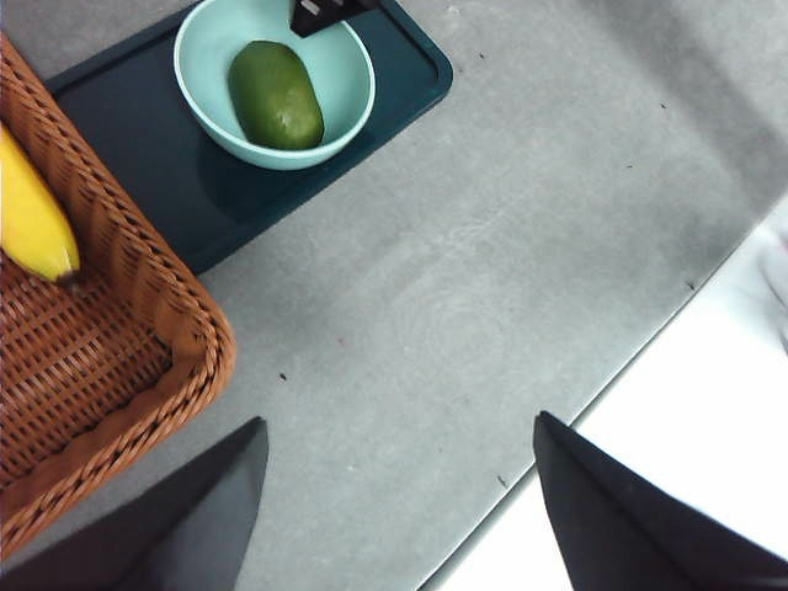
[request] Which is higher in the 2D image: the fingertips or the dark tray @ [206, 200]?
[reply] the dark tray @ [206, 200]
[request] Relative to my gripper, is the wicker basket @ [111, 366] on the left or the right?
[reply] left
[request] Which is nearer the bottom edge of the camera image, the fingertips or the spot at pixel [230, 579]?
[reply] the spot at pixel [230, 579]
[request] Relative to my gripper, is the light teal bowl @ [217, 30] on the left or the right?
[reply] left
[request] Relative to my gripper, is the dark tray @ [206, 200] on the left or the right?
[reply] left
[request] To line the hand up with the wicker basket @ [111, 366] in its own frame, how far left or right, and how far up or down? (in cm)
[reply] left by 17.2, down by 8.3
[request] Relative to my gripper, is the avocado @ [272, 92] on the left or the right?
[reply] left
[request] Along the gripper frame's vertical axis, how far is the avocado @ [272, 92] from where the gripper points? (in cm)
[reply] up by 6.7
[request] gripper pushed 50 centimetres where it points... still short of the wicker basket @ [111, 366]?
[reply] no
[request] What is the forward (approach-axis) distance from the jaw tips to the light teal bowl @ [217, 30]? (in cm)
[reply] 29.8
